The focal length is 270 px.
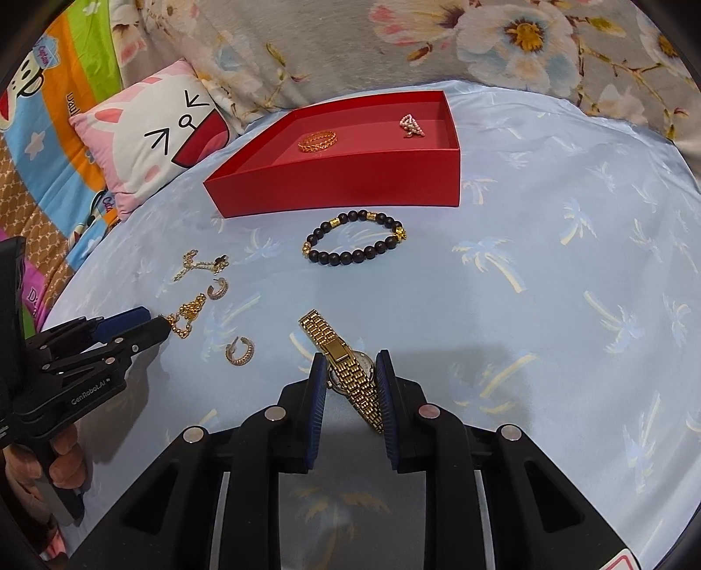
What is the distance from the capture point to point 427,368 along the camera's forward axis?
0.123 meters

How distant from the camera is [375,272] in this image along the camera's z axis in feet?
0.558

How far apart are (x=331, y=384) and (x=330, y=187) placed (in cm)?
15.7

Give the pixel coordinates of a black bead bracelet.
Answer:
[355,236]

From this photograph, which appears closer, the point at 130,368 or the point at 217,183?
the point at 130,368

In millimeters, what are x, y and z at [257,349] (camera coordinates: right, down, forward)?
(-55, 32, 150)

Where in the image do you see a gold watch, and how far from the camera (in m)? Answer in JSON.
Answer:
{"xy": [345, 368], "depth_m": 0.126}

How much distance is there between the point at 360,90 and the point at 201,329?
1.747 ft

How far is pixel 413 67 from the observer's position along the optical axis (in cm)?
35.8

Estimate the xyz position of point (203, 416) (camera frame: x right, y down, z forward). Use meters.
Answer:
(-0.085, 0.069, 0.127)

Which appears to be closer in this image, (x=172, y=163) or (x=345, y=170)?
(x=345, y=170)

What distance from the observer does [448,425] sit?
0.230 feet

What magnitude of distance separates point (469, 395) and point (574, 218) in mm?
173

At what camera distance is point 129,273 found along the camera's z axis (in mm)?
256

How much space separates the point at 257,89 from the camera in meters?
0.478

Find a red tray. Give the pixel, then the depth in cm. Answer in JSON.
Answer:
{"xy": [342, 184], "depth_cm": 20.6}

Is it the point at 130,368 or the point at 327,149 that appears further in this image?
the point at 327,149

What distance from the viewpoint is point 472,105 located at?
0.980ft

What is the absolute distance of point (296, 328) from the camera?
6.07 inches

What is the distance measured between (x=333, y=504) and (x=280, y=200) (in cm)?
23.4
